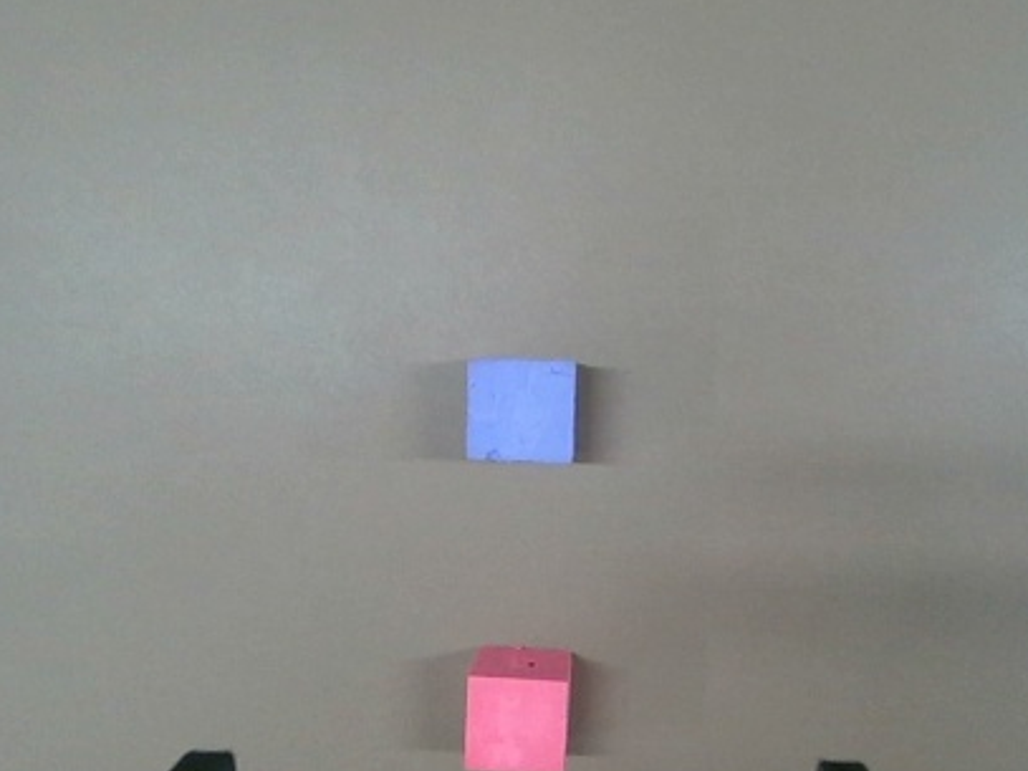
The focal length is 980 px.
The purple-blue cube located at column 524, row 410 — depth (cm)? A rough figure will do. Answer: I'd say 56 cm.
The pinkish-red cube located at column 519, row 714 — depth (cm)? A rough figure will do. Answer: I'd say 58 cm.
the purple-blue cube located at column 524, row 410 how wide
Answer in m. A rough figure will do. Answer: Maybe 0.06 m.
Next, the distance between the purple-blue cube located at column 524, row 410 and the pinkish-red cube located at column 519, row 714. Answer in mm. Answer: Around 181 mm, point to point.
